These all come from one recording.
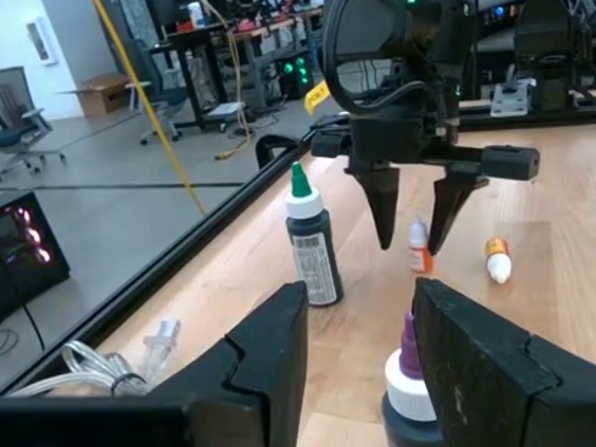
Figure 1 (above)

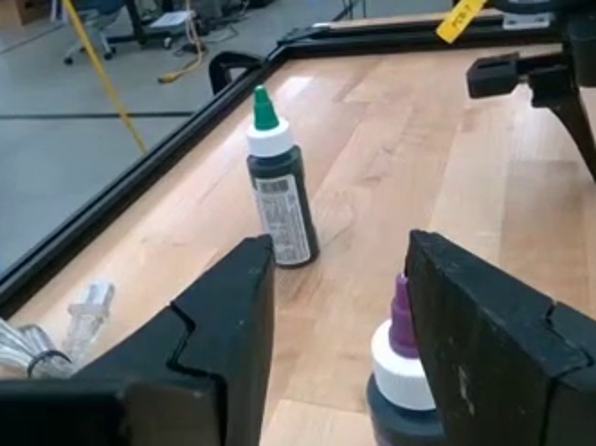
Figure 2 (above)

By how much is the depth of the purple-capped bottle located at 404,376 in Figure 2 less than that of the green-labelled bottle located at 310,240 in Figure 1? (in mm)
151 millimetres

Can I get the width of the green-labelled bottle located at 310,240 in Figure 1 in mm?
32 millimetres

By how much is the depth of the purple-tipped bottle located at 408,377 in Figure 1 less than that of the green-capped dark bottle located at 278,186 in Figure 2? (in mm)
146 millimetres

